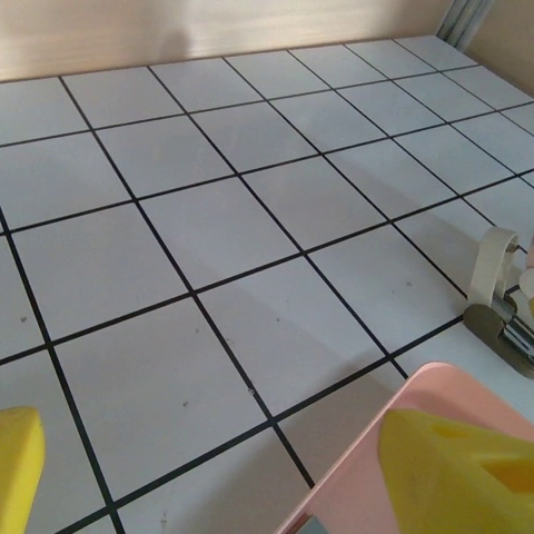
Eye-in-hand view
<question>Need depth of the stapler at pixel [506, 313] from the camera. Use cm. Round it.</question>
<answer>about 31cm</answer>
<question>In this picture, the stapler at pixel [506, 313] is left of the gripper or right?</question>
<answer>right</answer>
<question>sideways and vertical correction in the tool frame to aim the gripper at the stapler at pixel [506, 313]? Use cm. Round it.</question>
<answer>21cm to the right, 9cm down</answer>
